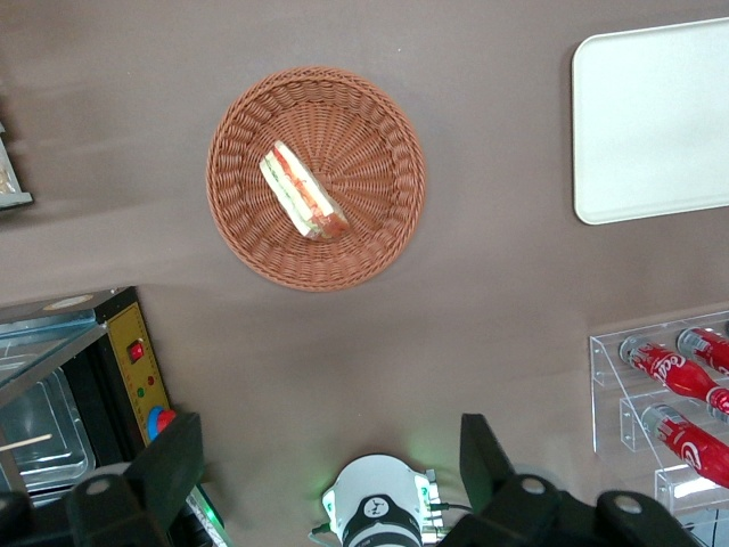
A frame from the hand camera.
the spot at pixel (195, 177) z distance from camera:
24.8 inches
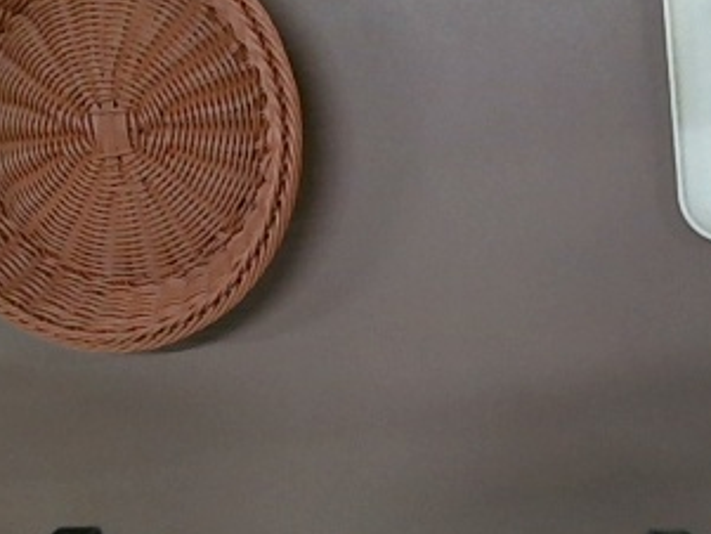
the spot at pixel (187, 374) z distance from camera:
27.3 inches
